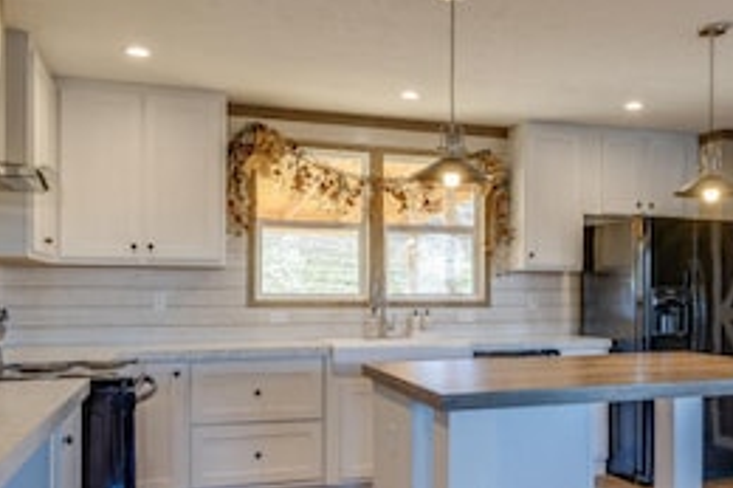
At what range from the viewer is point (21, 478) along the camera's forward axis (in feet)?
7.87

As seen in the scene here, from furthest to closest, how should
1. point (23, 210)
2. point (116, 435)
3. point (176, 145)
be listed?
point (176, 145) > point (23, 210) > point (116, 435)

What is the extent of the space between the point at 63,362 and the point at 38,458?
4.93 ft

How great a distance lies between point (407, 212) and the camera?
530 cm

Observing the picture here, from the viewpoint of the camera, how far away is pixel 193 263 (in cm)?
475

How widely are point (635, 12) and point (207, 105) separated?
249 centimetres

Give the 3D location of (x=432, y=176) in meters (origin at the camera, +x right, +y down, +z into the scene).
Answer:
(0.28, -0.26, 3.24)

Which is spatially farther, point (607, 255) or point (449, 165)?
point (607, 255)

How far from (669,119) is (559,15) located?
217cm

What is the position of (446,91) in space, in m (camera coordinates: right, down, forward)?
(0.48, -0.84, 4.57)

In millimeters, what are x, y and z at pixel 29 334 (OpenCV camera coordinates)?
(-1811, 514, 4719)

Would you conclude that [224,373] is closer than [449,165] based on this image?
No

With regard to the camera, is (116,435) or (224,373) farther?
(224,373)

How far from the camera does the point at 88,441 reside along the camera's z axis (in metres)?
2.92

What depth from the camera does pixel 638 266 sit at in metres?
4.80

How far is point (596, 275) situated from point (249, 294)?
225 cm

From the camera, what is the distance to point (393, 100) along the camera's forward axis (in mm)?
4768

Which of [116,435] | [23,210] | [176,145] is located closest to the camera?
[116,435]

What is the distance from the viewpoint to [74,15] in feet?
11.8

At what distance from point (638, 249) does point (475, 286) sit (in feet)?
3.75

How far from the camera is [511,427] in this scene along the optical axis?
116 inches

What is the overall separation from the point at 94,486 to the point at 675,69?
3237 mm

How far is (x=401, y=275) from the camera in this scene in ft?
17.4
